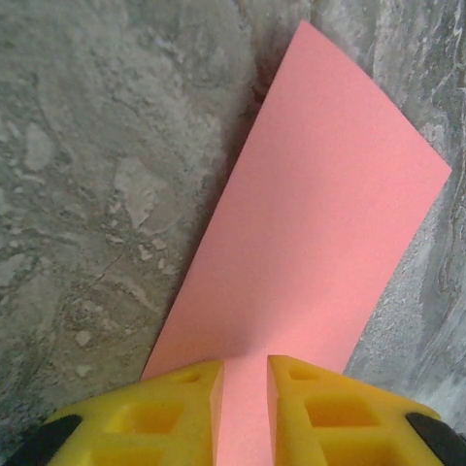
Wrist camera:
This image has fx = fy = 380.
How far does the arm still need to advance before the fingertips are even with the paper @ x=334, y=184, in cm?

1.9 centimeters.

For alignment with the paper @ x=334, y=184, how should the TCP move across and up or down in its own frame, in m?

Move 0.022 meters right and 0.043 meters up.

